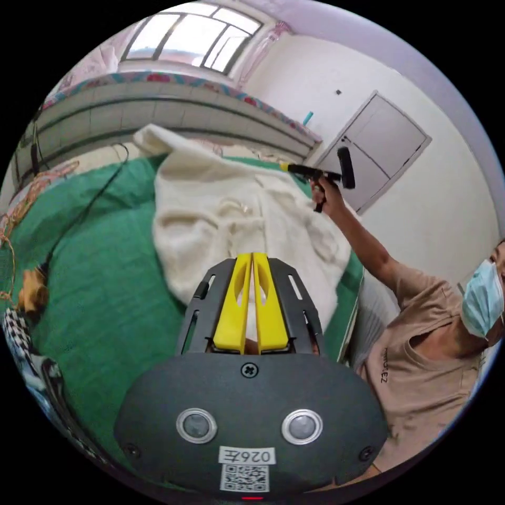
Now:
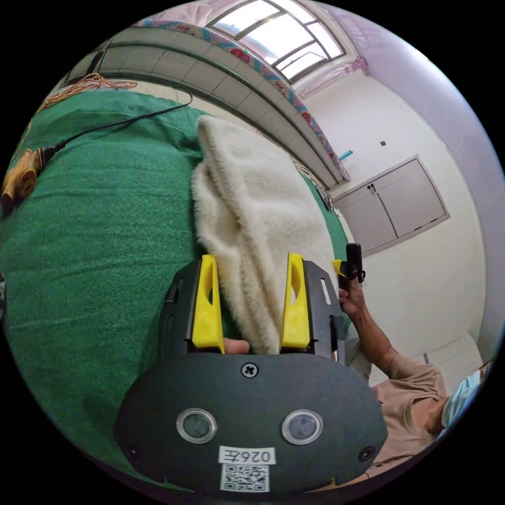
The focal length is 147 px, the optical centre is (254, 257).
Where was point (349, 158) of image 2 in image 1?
[312, 119]
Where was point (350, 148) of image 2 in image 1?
[309, 109]
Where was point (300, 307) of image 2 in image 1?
moved
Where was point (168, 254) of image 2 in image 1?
[154, 303]
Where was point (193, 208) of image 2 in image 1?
[158, 260]
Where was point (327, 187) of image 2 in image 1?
[303, 156]
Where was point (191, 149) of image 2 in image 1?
[144, 202]
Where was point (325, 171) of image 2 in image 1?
[294, 143]
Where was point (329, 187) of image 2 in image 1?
[305, 155]
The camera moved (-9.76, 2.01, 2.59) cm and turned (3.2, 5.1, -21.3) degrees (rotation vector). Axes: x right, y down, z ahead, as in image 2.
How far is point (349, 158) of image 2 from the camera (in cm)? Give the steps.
Match in image 1: (312, 119)
Lens distortion: too large to triangulate
Depth ≈ 213.4 cm
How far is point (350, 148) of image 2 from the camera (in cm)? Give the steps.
Match in image 1: (309, 109)
Lens distortion: too large to triangulate
Depth ≈ 207.1 cm
